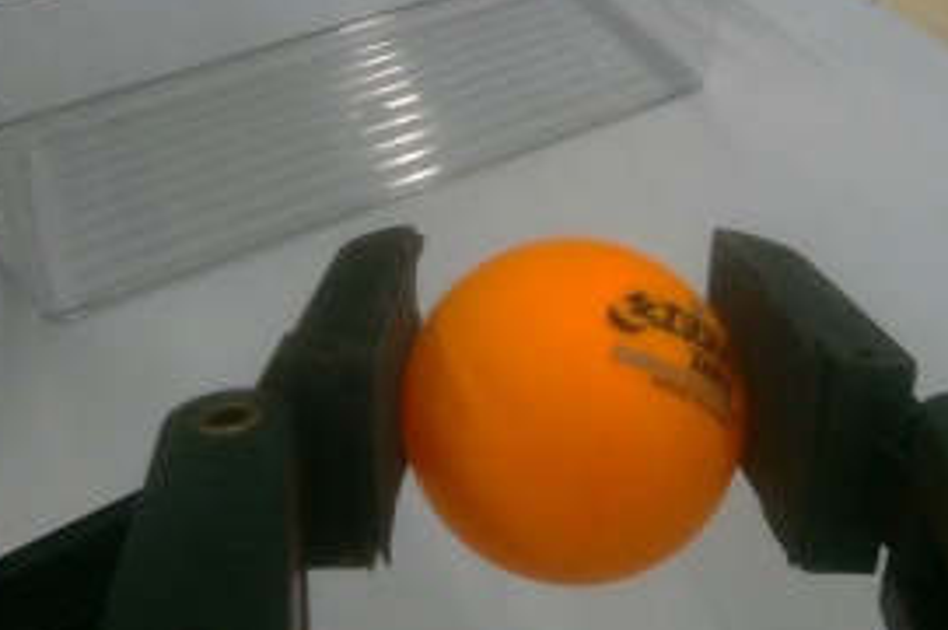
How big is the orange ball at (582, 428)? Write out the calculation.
True size ≈ 3.5 cm
Edge pixels: (497, 257), (650, 564)
Size in the image = √((650 - 497)² + (564 - 257)²) = 343 px
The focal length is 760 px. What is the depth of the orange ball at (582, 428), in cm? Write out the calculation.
Depth = focal length · true size / size in the image = 760 · 3.5 / 343 = 7.8 cm
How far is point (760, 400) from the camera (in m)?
0.08
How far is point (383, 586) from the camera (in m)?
0.18
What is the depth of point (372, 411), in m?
0.07
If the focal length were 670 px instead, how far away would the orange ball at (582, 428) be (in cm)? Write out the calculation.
Depth = focal length · true size / size in the image = 670 · 3.5 / 343 = 6.8 cm
